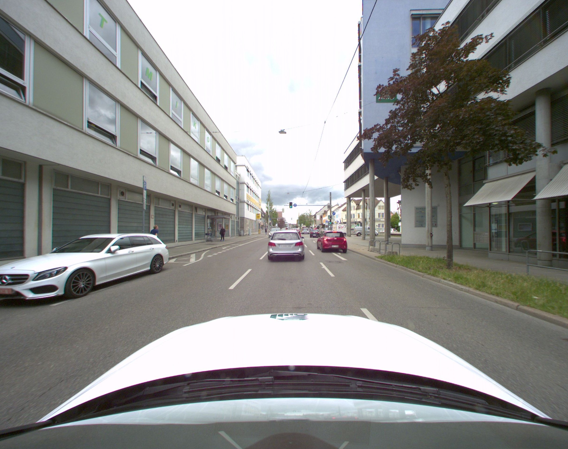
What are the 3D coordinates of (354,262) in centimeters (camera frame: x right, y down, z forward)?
(327, 176, 1057)

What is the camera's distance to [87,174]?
1004 cm

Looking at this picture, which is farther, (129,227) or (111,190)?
(129,227)

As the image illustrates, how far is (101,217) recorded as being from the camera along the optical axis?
1158cm

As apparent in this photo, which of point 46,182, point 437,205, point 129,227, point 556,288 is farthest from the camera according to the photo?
point 437,205

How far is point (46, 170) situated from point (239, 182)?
34438mm

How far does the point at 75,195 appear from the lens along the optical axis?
1020cm

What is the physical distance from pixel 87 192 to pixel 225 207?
19.2m

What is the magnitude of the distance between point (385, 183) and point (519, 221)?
13.0 metres

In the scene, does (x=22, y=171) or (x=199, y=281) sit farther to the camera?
(x=22, y=171)

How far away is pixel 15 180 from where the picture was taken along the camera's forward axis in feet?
26.2

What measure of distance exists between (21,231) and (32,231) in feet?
0.89

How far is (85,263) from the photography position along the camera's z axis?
5.55 m

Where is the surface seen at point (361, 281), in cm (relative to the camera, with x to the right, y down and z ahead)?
(229, 165, 670)

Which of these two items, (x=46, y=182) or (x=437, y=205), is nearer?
(x=46, y=182)

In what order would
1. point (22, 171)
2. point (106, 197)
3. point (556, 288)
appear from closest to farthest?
point (556, 288) → point (22, 171) → point (106, 197)

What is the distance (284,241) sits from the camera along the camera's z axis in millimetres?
10381

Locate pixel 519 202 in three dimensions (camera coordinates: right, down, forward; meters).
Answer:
(10.99, -1.02, 10.57)

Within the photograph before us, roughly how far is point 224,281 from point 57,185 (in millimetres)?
8567

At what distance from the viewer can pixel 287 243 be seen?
10.4 m

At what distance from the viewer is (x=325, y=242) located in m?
14.6

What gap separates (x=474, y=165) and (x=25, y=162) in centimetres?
2469

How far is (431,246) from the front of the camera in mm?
16380
